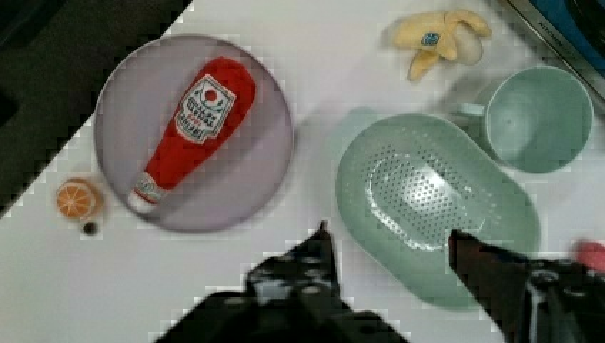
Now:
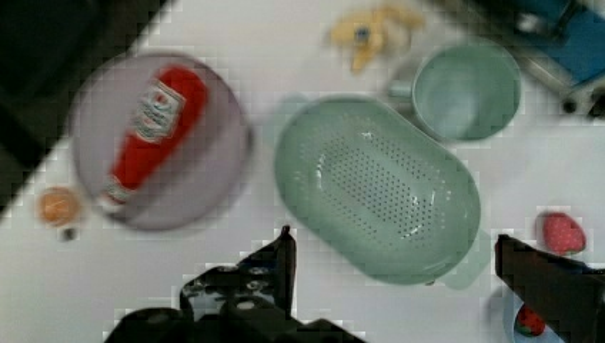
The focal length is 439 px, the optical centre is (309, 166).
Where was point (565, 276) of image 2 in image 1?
on the gripper
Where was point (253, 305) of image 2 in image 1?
on the gripper
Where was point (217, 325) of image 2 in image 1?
on the gripper
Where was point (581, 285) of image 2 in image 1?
on the gripper
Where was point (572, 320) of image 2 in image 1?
on the gripper
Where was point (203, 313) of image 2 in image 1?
on the gripper
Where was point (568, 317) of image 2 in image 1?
on the gripper
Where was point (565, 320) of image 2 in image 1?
on the gripper
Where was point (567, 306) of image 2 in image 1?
on the gripper
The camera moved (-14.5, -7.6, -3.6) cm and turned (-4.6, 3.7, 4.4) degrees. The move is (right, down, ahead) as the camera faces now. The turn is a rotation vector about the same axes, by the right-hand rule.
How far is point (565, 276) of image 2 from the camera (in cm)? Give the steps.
Same point in image 1: it moves with the camera, so can't triangulate
Estimated depth ≈ 12.8 cm
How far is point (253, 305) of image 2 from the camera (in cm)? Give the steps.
Same point in image 1: it moves with the camera, so can't triangulate
Estimated depth ≈ 10.2 cm
